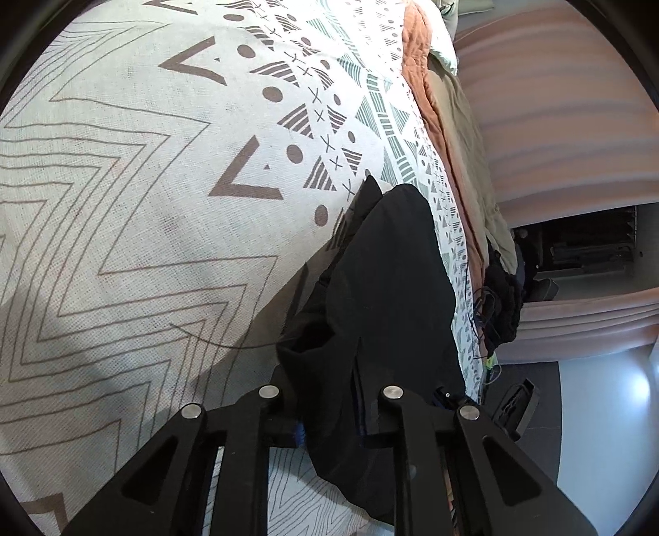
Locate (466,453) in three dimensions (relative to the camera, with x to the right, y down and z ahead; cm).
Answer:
(3.8, 4.9, 5.0)

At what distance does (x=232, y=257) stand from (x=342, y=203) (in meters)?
0.12

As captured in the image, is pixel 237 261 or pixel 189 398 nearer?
pixel 189 398

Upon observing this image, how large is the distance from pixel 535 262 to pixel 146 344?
2.26m

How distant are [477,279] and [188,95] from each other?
3.160ft

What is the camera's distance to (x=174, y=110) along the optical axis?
0.09m

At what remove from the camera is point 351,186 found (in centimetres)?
21.8

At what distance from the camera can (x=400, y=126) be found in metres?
0.39

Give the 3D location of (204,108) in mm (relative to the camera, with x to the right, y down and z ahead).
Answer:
(-64, -88, 98)

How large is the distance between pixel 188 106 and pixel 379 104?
1.119ft

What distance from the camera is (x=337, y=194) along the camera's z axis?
7.62 inches

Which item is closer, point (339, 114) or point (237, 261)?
point (237, 261)

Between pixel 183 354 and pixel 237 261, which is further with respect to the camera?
pixel 237 261

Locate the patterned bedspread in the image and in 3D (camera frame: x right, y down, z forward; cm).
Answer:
(144, 185), at (-7.6, -3.8, 7.9)

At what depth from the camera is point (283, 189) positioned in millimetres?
142

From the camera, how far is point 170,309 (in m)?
0.09

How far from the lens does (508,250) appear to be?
3.504 feet

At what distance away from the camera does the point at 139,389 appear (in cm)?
7.1
